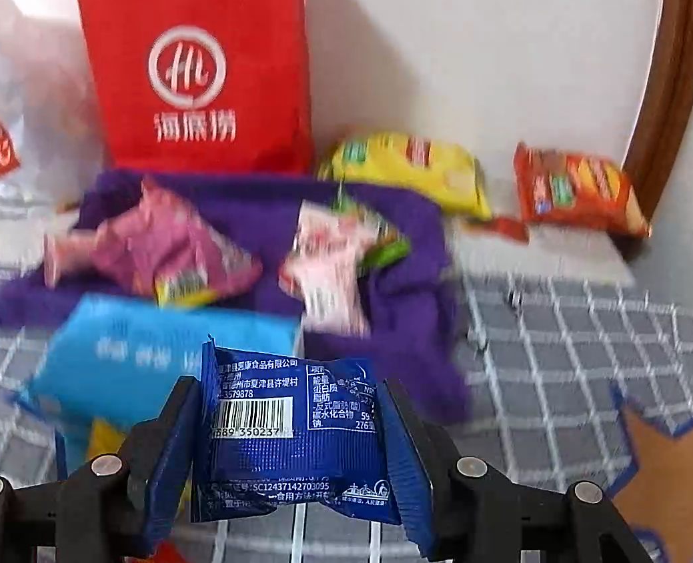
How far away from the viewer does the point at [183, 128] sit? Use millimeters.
387

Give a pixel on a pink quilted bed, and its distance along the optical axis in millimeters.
Not in frame.

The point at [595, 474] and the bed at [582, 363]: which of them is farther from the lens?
bed at [582, 363]

